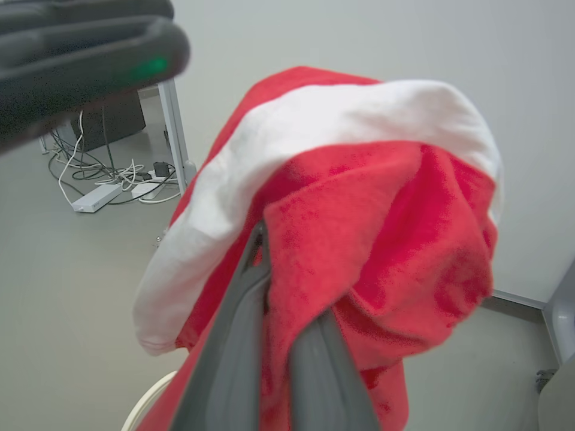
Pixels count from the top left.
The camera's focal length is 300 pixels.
<question>The surface at (3,183) or the surface at (72,248): which one is farther away from the camera?</question>
<answer>the surface at (3,183)</answer>
<question>The surface at (495,99) or the surface at (156,373): which one is farther away from the camera?</question>
<answer>the surface at (156,373)</answer>
<question>The surface at (369,34) or the surface at (30,191): which one is farther away from the camera?</question>
<answer>the surface at (30,191)</answer>
<question>How far is the surface at (369,34) from the surface at (30,191), in inches?</question>
<answer>approx. 60.2 inches</answer>
<question>i need the depth for the surface at (63,202)
(in inches)</question>
<answer>approx. 46.2 inches</answer>
<question>Give the 3D distance separating the surface at (72,248) and the surface at (3,183). (in inches)</question>
<answer>approx. 34.1 inches</answer>
<question>What's the 3D distance the surface at (495,99) to the surface at (63,202), in inches?</question>
<answer>approx. 57.4 inches</answer>
